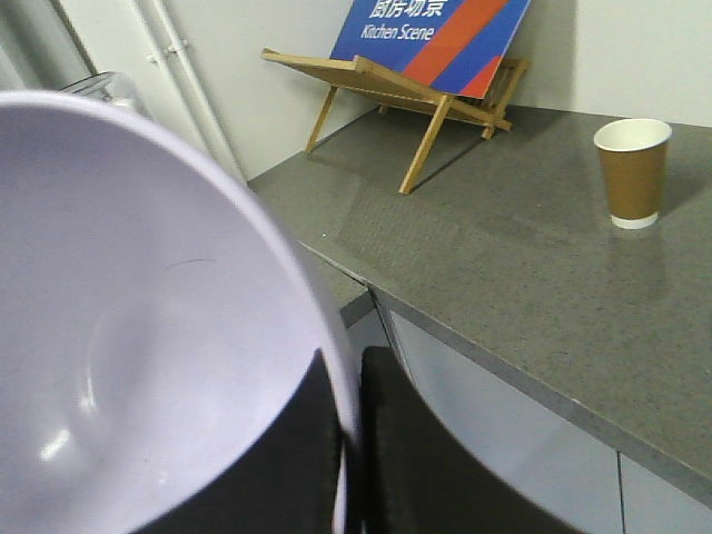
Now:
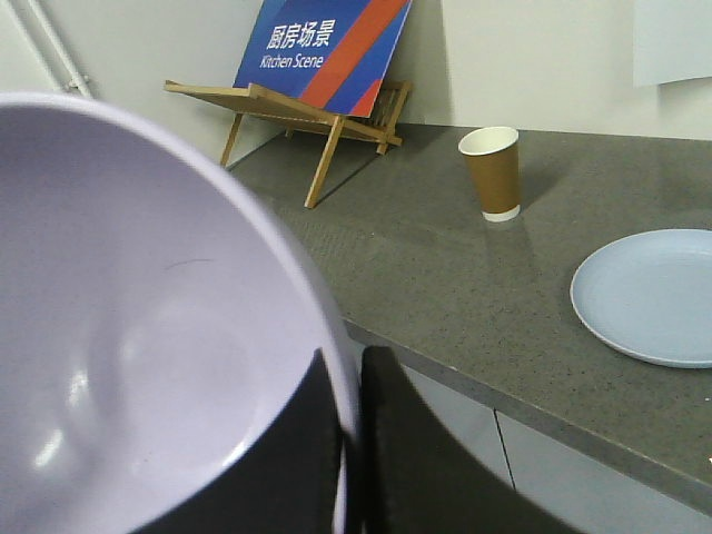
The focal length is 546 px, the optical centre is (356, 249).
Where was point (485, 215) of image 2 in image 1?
[614, 220]
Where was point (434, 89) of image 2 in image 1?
[554, 69]
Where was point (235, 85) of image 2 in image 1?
[332, 56]
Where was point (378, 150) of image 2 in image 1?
[484, 135]
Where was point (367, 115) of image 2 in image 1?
[481, 96]
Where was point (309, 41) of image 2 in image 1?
[419, 11]
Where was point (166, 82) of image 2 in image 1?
[264, 51]
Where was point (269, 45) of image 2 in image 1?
[373, 13]
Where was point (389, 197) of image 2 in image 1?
[496, 189]
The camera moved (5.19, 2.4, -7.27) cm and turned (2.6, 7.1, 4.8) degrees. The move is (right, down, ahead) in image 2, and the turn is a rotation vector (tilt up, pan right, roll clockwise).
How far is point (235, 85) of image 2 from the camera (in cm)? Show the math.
In image 1: (332, 56)
Lens distortion: small
Corrected for the turn = (332, 56) rotated by (-2.6, -7.1, -4.8) degrees = (249, 86)
Disparity in x = 249 − 235 = 14 px
Pixels from centre = 249 − 356 = -107 px
Depth = (focal length × move right − pixels from centre × move ahead) ÷ disparity = (546 × 5.19 − (-107) × (-7.27)) ÷ 14 = (2833.74 − 777.89) ÷ 14 = 2055.85 ÷ 14 = 146.8 cm
